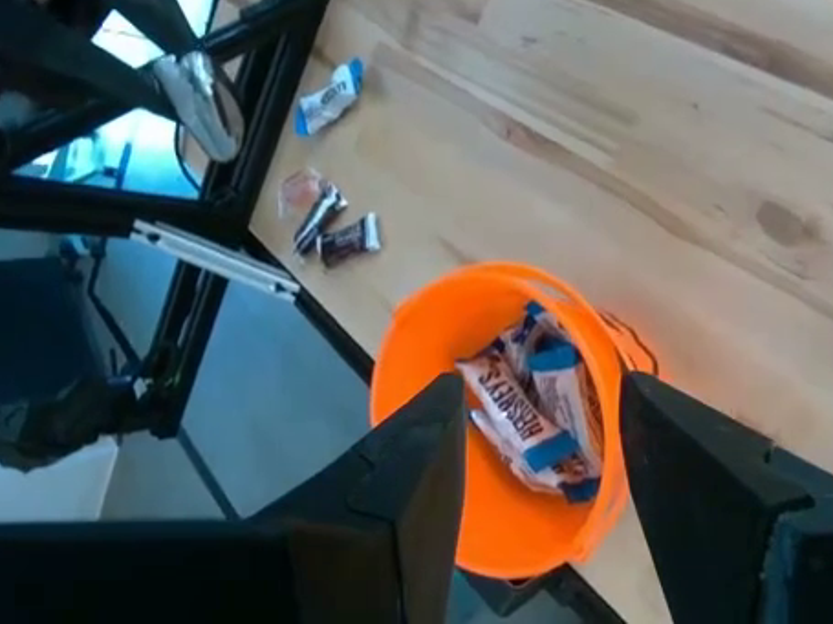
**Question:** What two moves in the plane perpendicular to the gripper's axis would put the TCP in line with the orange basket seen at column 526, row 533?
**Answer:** 0.6 centimeters to the right, 17.5 centimeters down

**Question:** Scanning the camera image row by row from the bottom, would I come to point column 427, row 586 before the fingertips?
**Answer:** yes

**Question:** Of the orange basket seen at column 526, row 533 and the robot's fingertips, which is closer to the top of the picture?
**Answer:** the robot's fingertips

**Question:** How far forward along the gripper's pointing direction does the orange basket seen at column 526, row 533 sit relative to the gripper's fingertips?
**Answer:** 15.7 centimeters

